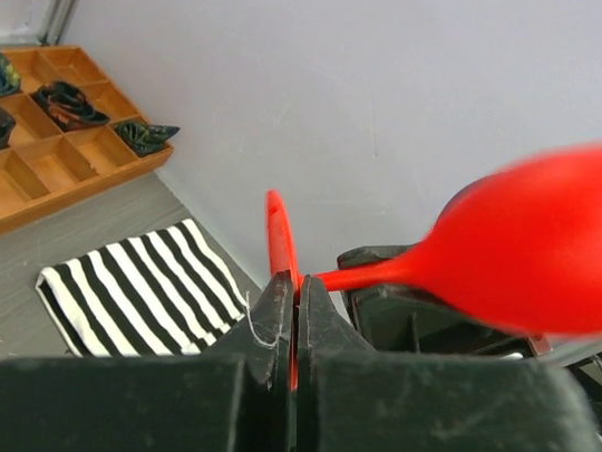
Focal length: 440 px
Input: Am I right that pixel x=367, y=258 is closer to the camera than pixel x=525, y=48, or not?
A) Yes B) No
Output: A)
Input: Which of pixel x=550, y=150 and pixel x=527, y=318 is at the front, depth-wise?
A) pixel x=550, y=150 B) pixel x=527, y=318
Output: B)
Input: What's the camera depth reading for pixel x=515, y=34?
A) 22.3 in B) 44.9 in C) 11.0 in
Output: A)
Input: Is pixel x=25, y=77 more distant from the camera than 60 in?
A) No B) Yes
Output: A)
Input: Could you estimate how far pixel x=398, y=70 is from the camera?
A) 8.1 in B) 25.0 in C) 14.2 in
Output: B)
